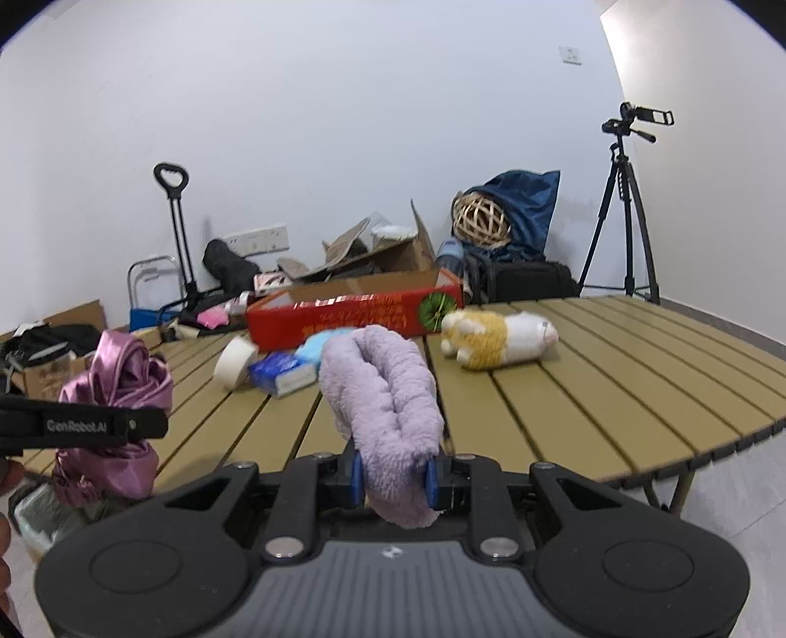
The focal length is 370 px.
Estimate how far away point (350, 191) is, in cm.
118.7
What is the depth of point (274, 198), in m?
1.193
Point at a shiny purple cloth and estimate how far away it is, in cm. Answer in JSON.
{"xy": [124, 377], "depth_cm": 18.0}
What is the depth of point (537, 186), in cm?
98.8
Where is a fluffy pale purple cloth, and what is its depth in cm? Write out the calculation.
Pixel: (378, 384)
Opposite edges: (354, 442), (438, 407)
Size in the image = √((438 − 354)² + (442 − 407)²) = 91 px
Actual size ≈ 3.1 cm
Distance = focal length × actual size ÷ size in the image = 370 × 3.1 ÷ 91 = 12.6 cm
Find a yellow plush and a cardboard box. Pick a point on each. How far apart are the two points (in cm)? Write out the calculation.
Yellow plush: at (484, 339), depth ≈ 36.6 cm
Cardboard box: at (410, 304), depth ≈ 52.2 cm
Offset across the image ≈ 8.9 cm
Depth offset = 52.2 − 36.6 = 15.6 cm
Total distance = √(offset across the image² + depth offset²) = √(8.9² + 15.6²) = 18.0 cm
